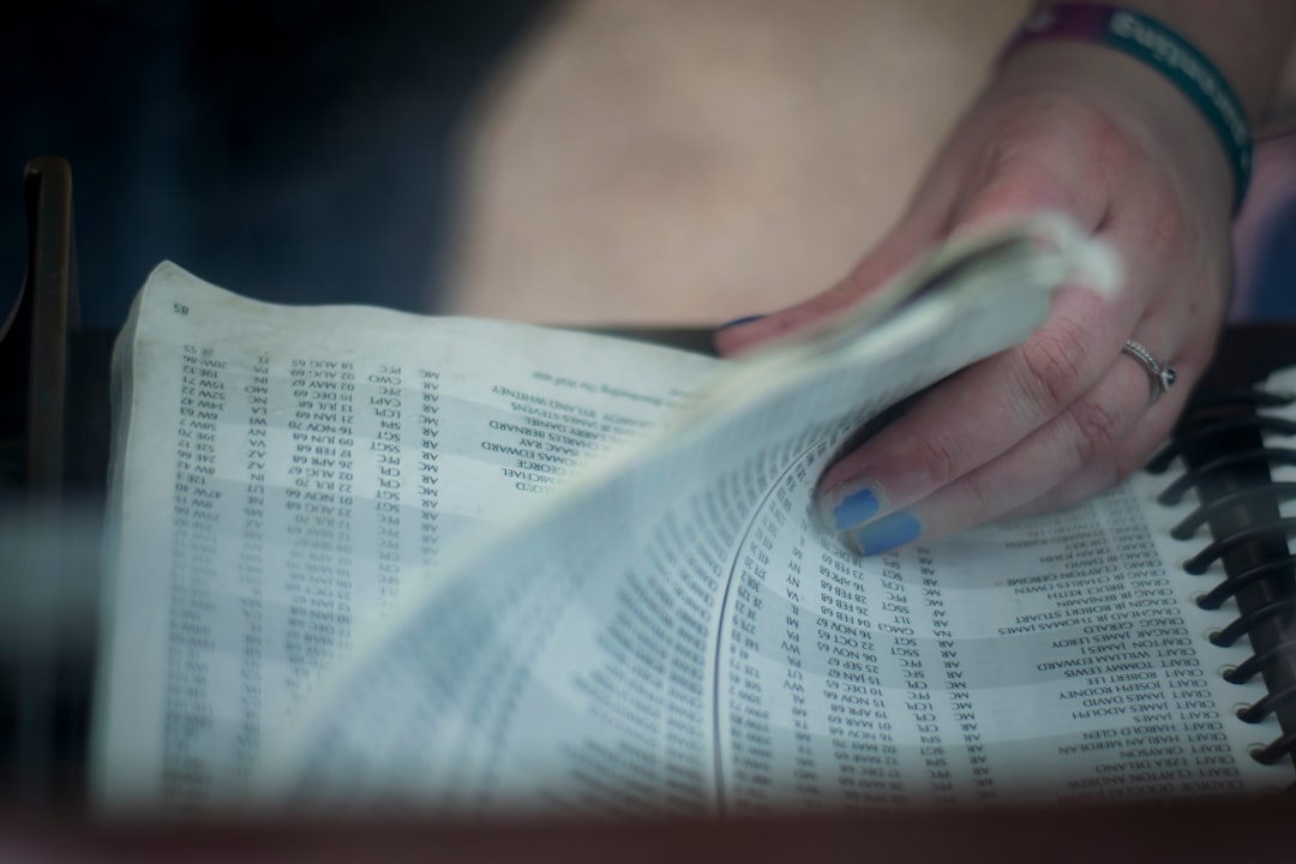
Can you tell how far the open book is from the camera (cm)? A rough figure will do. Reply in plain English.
It's 55 centimetres away.

